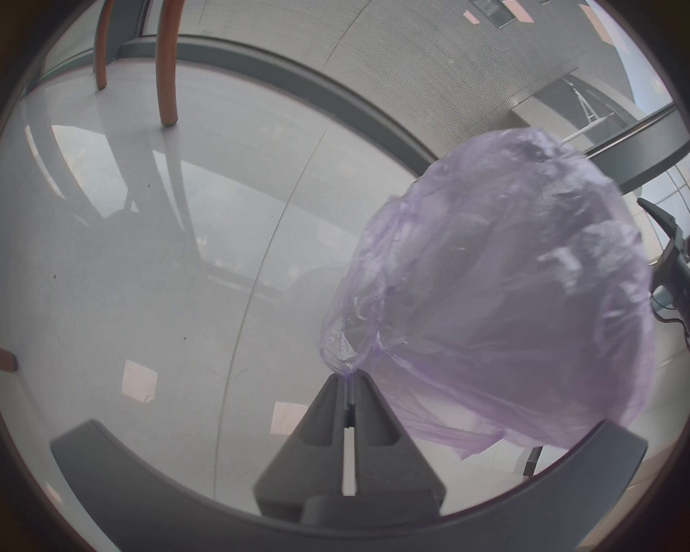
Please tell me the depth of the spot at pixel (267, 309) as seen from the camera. ~18.7 cm
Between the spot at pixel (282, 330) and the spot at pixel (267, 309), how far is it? ~2.8 cm
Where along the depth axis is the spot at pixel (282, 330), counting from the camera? ~19.1 cm
